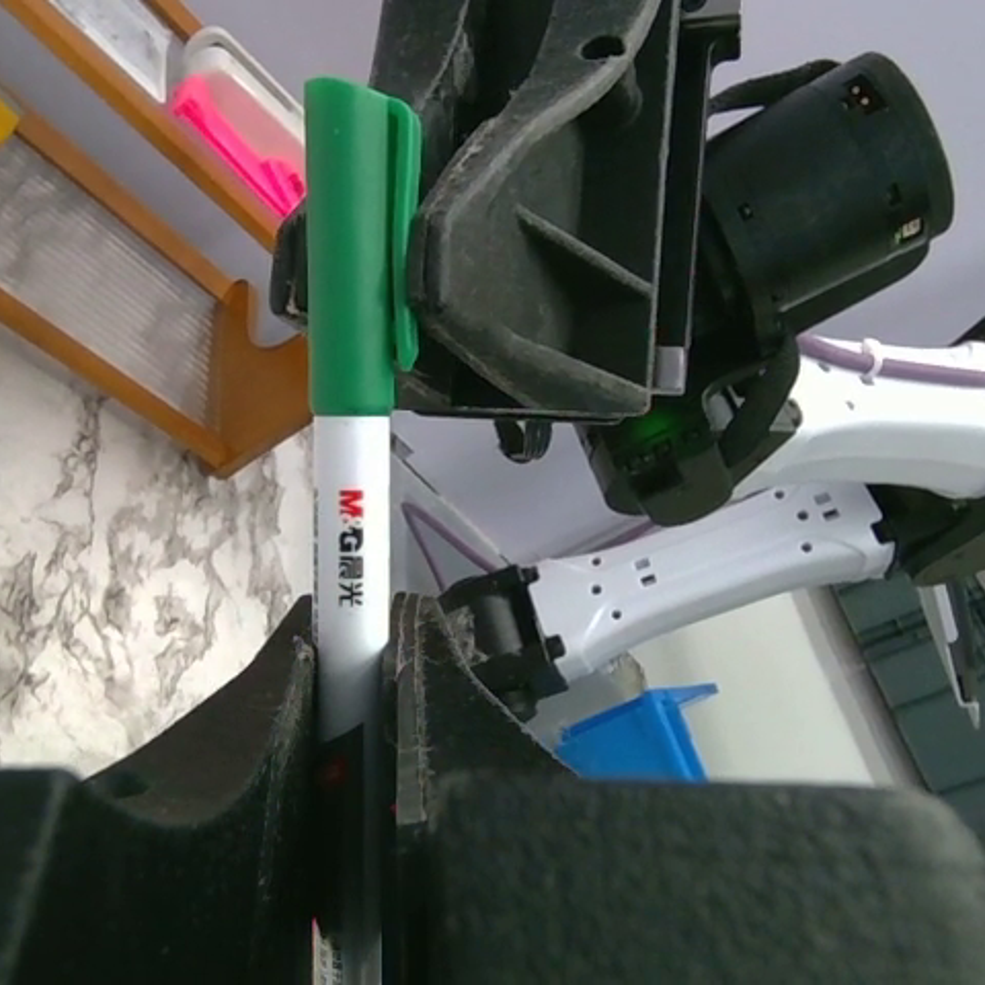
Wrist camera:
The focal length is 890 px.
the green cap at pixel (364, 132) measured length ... 4 centimeters
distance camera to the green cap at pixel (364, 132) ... 11 centimeters
